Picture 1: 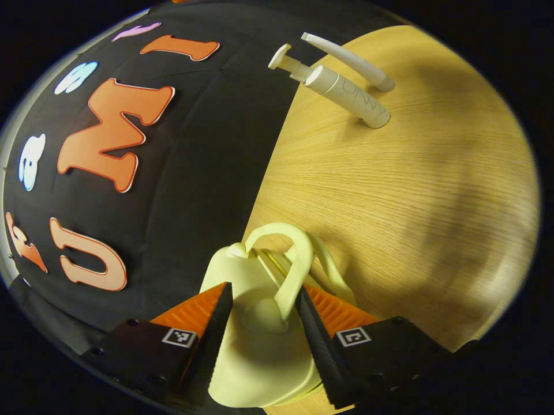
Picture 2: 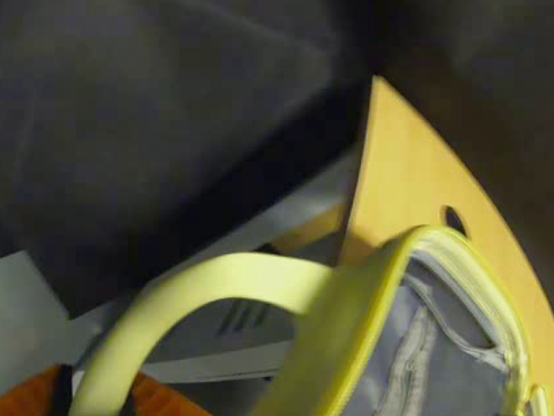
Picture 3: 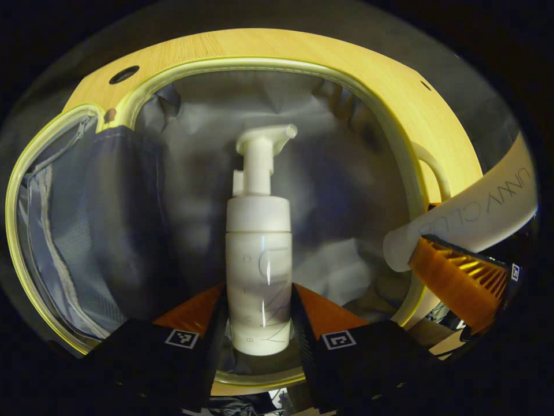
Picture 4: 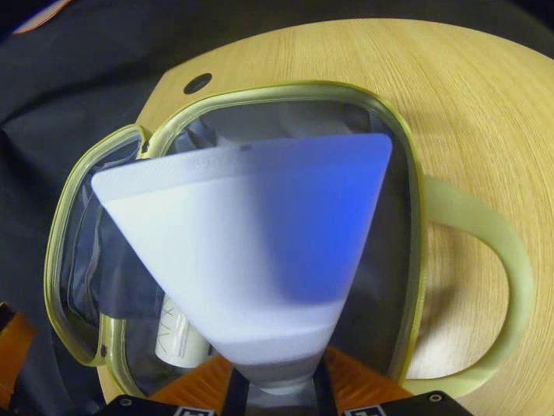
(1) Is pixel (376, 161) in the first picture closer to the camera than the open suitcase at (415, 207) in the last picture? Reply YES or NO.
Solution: NO
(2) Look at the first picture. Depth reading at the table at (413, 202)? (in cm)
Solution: 16.1
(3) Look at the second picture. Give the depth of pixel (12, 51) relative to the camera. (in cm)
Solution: 36.2
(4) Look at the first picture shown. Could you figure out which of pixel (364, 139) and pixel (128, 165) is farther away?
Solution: pixel (128, 165)
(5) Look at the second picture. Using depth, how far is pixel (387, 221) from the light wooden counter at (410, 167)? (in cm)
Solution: 10.5
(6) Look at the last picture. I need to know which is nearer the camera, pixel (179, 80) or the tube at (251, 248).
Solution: tube at (251, 248)
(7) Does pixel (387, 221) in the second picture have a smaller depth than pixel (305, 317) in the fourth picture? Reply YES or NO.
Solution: NO
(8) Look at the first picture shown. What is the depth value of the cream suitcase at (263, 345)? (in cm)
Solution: 9.7
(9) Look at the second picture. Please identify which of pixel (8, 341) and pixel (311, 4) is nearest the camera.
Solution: pixel (311, 4)
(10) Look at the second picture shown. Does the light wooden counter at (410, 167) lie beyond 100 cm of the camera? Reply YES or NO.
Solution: NO
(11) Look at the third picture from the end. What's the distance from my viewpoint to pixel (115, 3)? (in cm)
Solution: 36.2
